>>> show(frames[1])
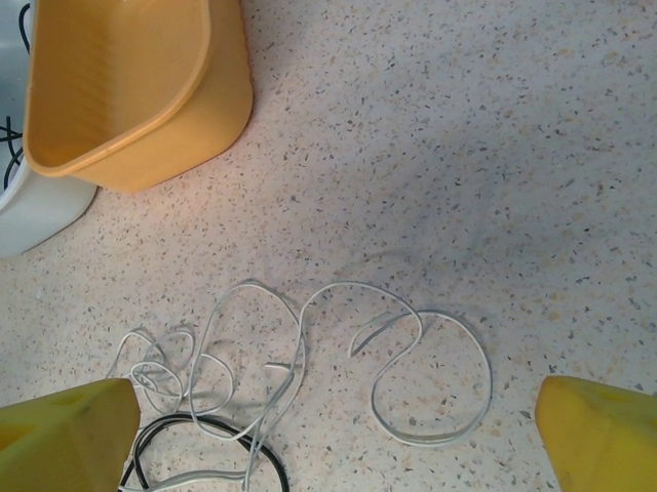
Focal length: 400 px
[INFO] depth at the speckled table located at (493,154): 20.7 cm
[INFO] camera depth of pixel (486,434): 17.7 cm
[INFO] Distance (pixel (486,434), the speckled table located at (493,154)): 13.6 cm
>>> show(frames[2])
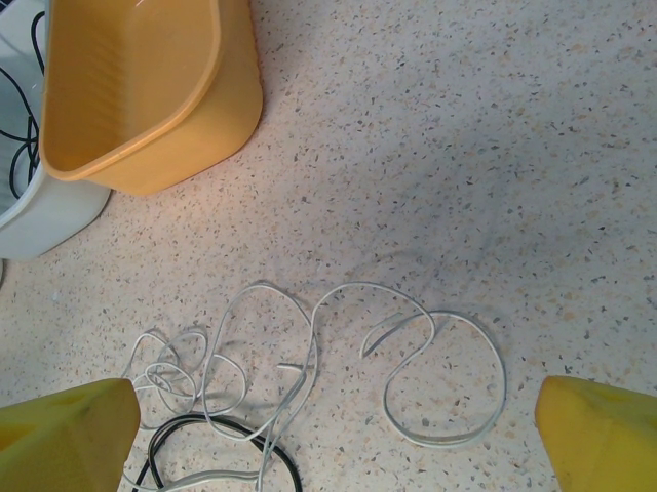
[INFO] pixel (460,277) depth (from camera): 19.9 cm
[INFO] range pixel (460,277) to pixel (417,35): 15.3 cm
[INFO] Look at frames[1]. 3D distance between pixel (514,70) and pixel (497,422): 17.8 cm
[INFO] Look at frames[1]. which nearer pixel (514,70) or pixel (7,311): pixel (514,70)
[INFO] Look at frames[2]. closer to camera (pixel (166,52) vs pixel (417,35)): pixel (417,35)
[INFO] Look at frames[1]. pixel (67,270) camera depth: 33.2 cm
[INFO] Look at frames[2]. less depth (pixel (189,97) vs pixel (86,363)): pixel (189,97)
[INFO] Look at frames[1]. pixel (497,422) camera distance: 17.6 cm
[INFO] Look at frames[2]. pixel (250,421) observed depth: 23.2 cm
